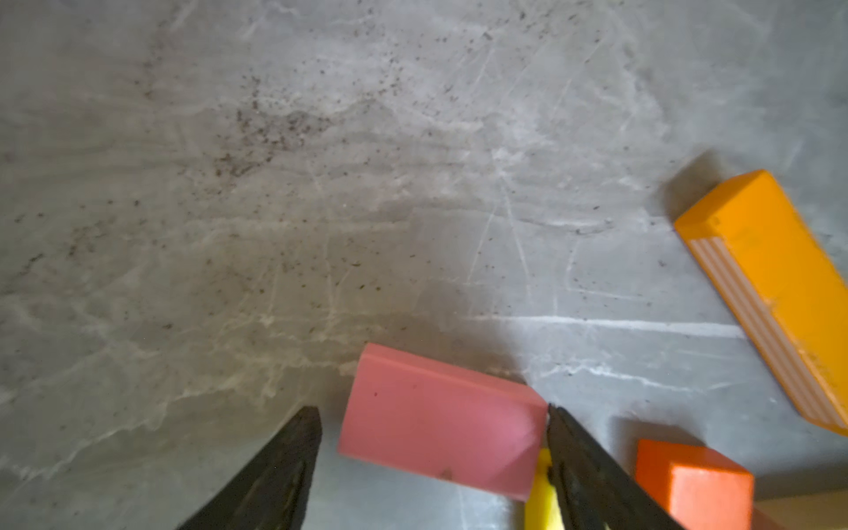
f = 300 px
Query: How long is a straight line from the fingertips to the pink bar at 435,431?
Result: 12 millimeters
